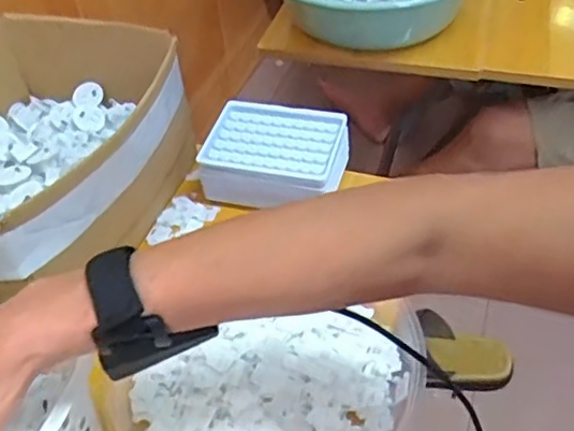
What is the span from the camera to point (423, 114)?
141.9 centimetres

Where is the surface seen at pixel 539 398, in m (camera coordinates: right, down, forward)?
(0.369, 0.265, 0.969)

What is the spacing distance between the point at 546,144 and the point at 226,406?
0.65m

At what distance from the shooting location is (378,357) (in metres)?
0.51

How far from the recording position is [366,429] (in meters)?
0.48

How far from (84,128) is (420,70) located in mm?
432

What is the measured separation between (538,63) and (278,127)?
19.78 inches

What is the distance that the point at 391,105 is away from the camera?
1455mm

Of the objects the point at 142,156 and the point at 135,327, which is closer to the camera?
the point at 135,327

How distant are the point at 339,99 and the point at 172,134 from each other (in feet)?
3.04

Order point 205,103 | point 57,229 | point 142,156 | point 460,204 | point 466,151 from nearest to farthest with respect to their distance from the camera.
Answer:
point 460,204, point 57,229, point 142,156, point 466,151, point 205,103

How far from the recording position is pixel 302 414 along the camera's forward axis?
489 mm

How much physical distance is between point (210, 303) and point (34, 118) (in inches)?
17.60

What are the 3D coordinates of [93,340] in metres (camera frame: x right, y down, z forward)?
(-0.098, 0.062, 0.337)

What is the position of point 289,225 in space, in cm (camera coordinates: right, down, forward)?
(0.1, 0.4, 32.6)

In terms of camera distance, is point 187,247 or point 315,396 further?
point 315,396

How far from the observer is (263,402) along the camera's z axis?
494 mm

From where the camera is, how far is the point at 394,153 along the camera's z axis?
1550mm

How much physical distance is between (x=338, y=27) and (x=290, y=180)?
28.3cm

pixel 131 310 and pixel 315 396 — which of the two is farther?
pixel 315 396

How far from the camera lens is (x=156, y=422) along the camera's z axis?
48.5cm

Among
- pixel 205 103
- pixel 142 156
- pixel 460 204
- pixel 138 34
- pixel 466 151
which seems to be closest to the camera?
pixel 460 204

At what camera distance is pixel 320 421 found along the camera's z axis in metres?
0.48
